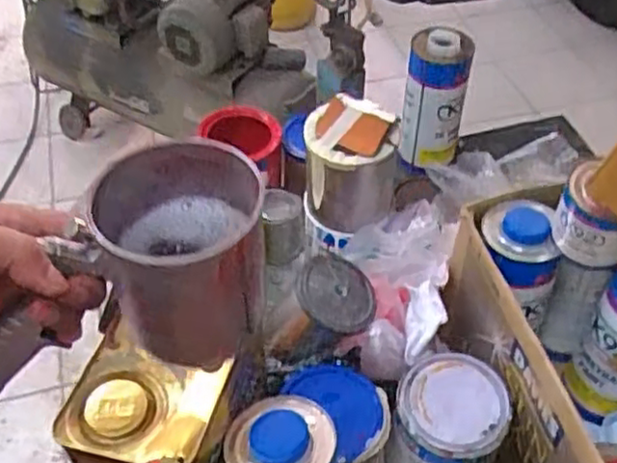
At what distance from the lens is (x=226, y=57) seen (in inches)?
66.27

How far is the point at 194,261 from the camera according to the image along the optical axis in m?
0.296

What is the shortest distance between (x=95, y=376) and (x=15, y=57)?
243.4 centimetres

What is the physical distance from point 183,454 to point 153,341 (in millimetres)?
160

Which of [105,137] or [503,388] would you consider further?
[105,137]

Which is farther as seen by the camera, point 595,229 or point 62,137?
point 62,137

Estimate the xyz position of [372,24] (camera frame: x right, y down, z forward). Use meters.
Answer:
(0.105, -0.337, 1.143)

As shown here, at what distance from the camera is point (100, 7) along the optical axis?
179.7cm

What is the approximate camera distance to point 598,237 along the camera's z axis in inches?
23.80

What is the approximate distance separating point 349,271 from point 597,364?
26.8 cm

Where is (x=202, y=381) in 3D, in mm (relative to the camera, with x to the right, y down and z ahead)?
(-78, 111, 527)

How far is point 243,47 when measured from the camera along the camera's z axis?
5.561 ft

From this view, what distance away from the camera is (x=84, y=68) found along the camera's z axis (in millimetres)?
1973

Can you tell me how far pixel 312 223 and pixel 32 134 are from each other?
5.985 ft

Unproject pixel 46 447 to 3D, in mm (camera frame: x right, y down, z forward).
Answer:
(-557, 459, 1531)

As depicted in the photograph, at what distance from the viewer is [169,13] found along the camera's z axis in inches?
65.57

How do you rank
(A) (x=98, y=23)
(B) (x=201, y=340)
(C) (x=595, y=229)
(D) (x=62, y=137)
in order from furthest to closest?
1. (D) (x=62, y=137)
2. (A) (x=98, y=23)
3. (C) (x=595, y=229)
4. (B) (x=201, y=340)

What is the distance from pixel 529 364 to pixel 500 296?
0.227 feet

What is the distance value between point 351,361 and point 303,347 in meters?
0.050

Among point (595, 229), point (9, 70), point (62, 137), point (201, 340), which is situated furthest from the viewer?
point (9, 70)

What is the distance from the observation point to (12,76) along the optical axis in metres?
2.520

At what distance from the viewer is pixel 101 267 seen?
0.403m

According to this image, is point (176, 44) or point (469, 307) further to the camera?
point (176, 44)
